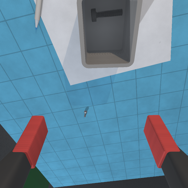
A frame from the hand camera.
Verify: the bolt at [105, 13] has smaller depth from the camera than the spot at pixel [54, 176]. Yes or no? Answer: Yes
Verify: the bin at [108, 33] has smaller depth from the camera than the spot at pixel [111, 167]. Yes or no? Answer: Yes
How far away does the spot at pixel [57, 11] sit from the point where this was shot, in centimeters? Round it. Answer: 23 centimeters
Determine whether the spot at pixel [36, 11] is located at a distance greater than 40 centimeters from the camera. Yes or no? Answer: No
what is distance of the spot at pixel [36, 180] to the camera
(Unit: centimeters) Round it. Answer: 116 centimeters
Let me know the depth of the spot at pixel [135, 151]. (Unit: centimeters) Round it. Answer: 45 centimeters
